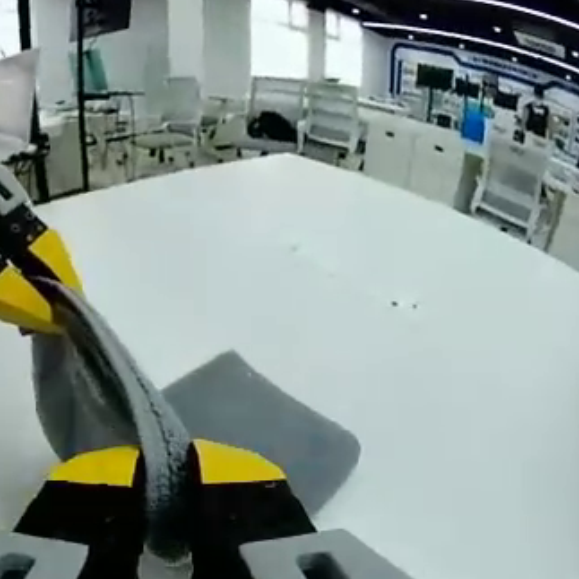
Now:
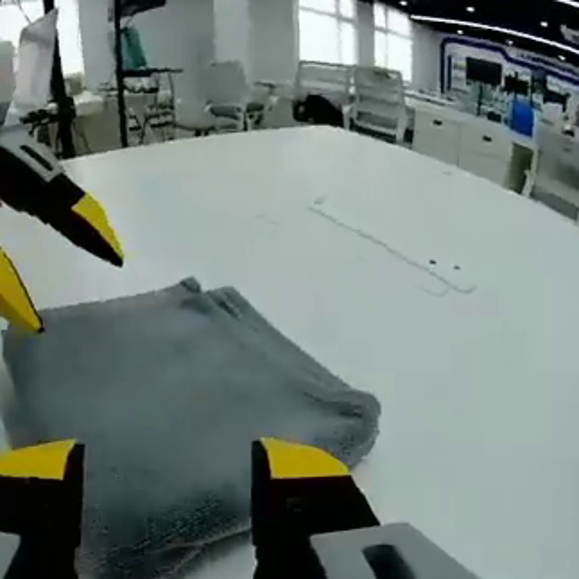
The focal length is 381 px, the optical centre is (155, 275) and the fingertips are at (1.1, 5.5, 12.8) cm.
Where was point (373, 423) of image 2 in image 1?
[354, 457]
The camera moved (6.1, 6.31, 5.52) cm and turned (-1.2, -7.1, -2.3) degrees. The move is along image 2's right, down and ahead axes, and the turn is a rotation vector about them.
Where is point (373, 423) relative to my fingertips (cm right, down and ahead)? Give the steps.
In image 1: (354, 457)
Lens distortion: too large to triangulate
Depth by eye ≈ 17.3 cm
Right of the camera ≈ 12.0 cm
Down from the camera ≈ 8.2 cm
Offset = (right, down, depth) - fingertips = (12.0, 8.2, 17.3) - (1.1, 5.5, 12.8) = (10.9, 2.7, 4.5) cm
If I closed now, would that point be between the fingertips? no
